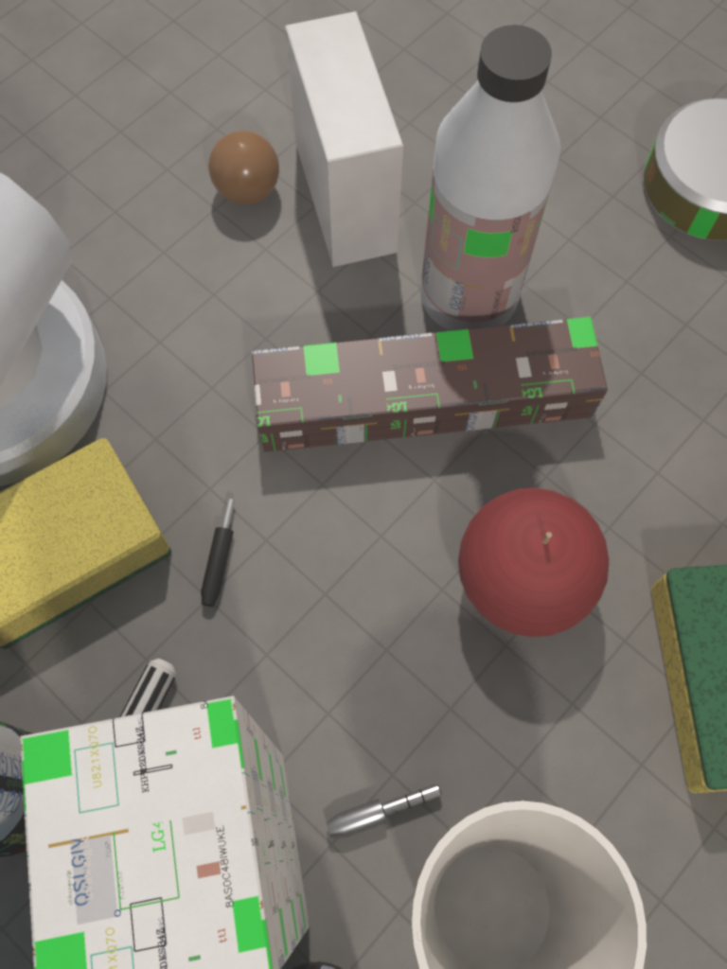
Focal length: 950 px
the box at (162, 843) distance from lens - 28 centimetres.
distance from camera to the plug at (377, 812) - 46 centimetres.
the bottle at (490, 184) observed depth - 44 centimetres.
depth at the ball at (243, 167) - 56 centimetres.
the point at (692, 225) depth from viewpoint - 57 centimetres.
foreground pick, the point at (384, 0) vs the point at (373, 804) - The point at (373, 804).
farther one between the point at (22, 950) and the point at (440, 339) - The point at (440, 339).
depth at the point at (424, 370) - 51 centimetres.
